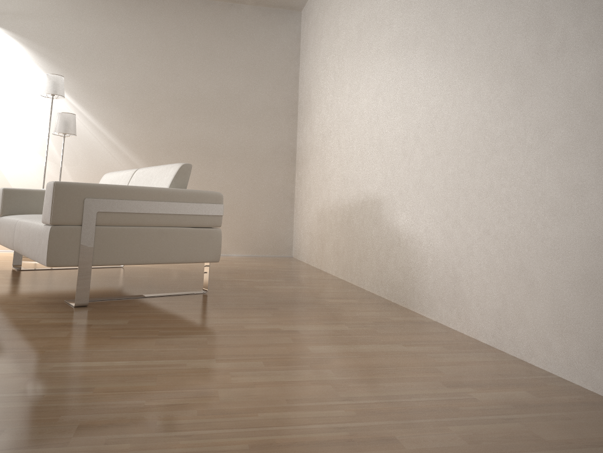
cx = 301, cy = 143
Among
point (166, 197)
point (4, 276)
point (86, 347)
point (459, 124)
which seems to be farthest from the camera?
point (4, 276)

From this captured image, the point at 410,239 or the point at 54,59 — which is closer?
the point at 410,239

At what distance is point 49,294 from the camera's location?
273 cm

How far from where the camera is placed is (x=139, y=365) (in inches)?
60.7

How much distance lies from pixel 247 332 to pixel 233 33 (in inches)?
169

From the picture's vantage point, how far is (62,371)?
1.47 m

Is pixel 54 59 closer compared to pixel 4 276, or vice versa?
pixel 4 276

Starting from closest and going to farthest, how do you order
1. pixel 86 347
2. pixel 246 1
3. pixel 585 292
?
1. pixel 585 292
2. pixel 86 347
3. pixel 246 1

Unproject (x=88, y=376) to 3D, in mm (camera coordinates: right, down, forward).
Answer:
(-590, 644, 1429)

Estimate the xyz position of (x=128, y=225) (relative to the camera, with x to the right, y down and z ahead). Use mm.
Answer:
(-864, 405, 2577)

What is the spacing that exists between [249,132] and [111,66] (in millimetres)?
1618

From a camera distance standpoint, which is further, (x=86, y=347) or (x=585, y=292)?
(x=86, y=347)

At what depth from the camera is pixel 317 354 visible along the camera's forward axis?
1.74 meters

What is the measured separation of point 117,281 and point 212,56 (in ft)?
10.0

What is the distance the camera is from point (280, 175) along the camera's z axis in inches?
225

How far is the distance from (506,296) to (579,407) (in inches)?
22.2

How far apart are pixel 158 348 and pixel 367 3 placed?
8.89 ft

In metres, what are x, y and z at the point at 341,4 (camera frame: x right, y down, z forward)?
(0.33, -1.17, 4.34)

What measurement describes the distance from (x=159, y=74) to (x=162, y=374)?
4474mm

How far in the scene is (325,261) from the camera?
14.1ft

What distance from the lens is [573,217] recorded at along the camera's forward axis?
61.9 inches

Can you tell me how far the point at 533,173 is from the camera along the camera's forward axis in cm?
177

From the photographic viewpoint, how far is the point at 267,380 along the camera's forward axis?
145 cm
